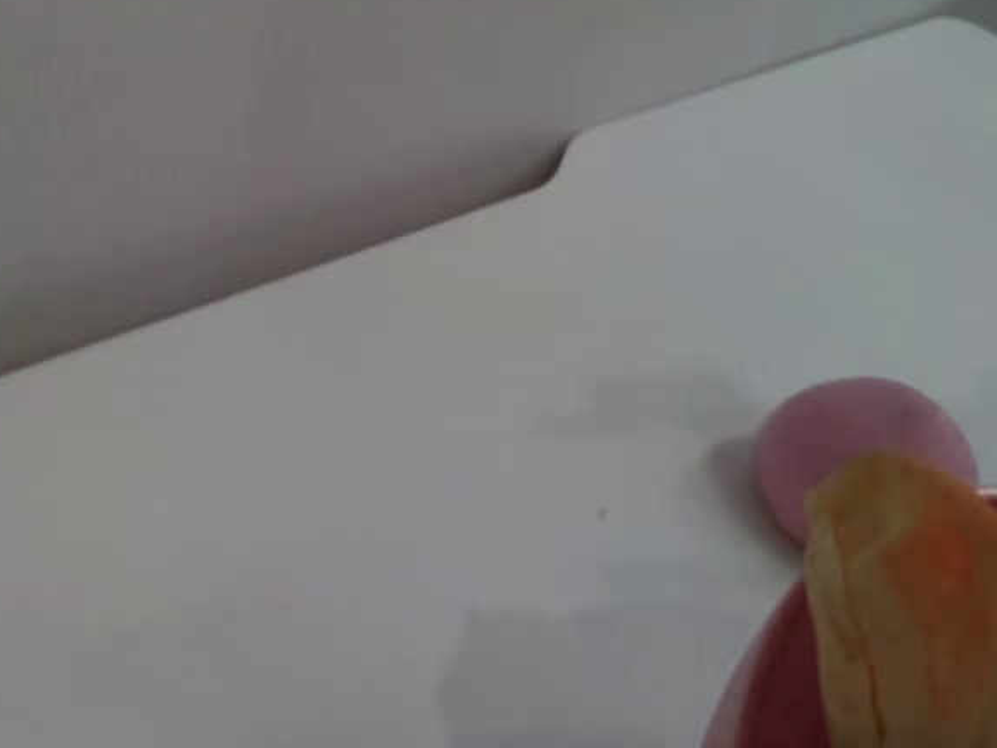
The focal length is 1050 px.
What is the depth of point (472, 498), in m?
0.323
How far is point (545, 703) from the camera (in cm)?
27.8
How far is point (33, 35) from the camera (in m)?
0.281
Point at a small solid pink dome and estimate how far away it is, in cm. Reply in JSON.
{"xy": [837, 420], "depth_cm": 32.5}
